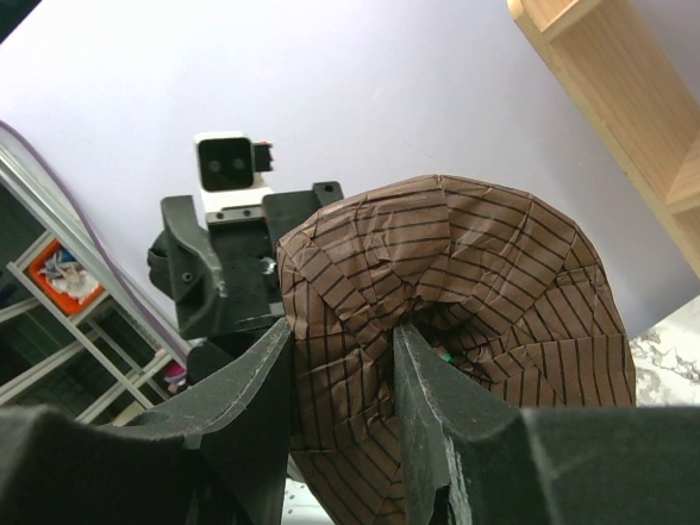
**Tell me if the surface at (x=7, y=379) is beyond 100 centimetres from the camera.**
yes

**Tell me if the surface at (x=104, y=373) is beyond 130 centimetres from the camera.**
yes

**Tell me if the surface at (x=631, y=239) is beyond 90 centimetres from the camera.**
no

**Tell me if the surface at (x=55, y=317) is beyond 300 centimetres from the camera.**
no

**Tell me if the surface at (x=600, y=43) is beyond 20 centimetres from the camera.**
yes

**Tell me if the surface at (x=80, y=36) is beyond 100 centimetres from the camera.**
no

